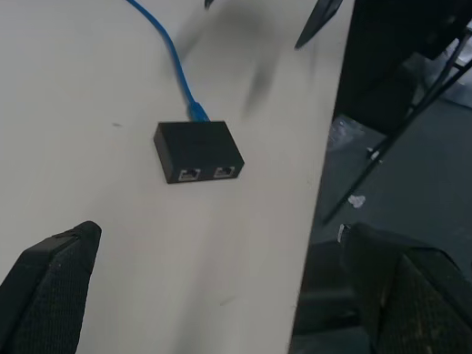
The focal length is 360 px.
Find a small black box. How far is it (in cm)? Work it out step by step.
Location: (197, 151)
Edge pixels: (158, 153), (236, 147)
Apparent size = sqrt((236 - 158)**2 + (153 - 147)**2) = 78 px
Real size ~ 5.6 cm
Depth = focal length * real size / apparent size = 360 * 5.6 / 78 = 25.8 cm
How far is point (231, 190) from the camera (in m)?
0.258
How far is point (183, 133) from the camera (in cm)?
25.2
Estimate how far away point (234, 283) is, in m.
0.218
